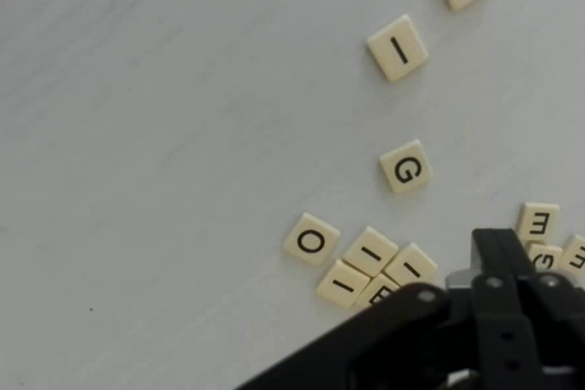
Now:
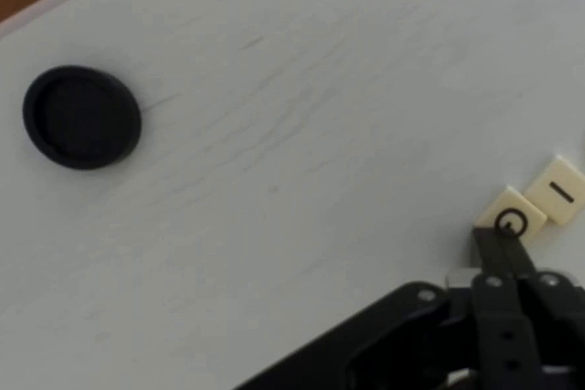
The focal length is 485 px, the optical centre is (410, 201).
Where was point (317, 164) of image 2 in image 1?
[166, 33]
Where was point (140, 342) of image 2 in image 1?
[37, 233]
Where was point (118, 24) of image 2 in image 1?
out of view
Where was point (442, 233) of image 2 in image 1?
[306, 87]
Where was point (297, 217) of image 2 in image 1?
[160, 89]
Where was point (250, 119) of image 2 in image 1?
out of view
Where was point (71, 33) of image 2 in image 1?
out of view
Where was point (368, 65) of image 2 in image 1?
out of view
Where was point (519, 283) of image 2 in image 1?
on the gripper
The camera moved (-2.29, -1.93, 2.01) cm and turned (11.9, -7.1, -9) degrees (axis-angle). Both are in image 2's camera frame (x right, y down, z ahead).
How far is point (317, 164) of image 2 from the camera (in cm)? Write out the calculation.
In image 1: (166, 33)
Lens distortion: small
With the camera's turn undone = (166, 33) rotated by (-11.9, 7.1, 9) degrees = (266, 117)
Disparity in x = 266 - 317 = -51 px
Pixels from centre = 266 - 410 = -144 px
Depth = (focal length * move right - pixels from centre * move ahead) / disparity = (485 * (-2.29) - (-144) * 2.01) / (-51) = (-1110.65 - (-289.44)) / (-51) = -821.21 / (-51) = 16.1 cm
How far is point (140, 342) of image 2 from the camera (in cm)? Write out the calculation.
In image 1: (37, 233)
Lens distortion: small
With the camera's turn undone = (37, 233) rotated by (-11.9, 7.1, 9) degrees = (110, 278)
Disparity in y = 278 - 342 = -64 px
Pixels from centre = 278 - 201 = 77 px
Depth = (focal length * move down - pixels from centre * move ahead) / disparity = (485 * (-1.93) - 77 * 2.01) / (-64) = (-936.05 - 154.77) / (-64) = -1090.82 / (-64) = 17.0 cm
